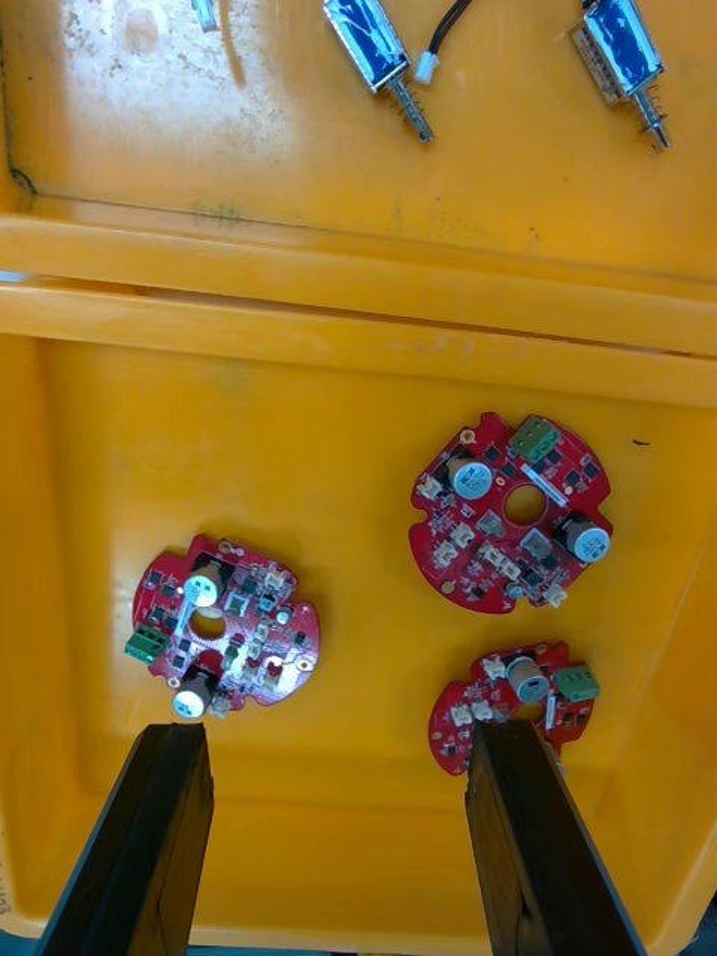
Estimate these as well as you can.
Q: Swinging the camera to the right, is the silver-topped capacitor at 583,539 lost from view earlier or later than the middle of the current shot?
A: later
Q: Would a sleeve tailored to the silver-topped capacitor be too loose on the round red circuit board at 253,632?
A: no
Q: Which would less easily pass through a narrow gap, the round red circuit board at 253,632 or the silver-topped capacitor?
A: the round red circuit board
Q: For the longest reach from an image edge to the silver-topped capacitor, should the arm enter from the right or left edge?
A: left
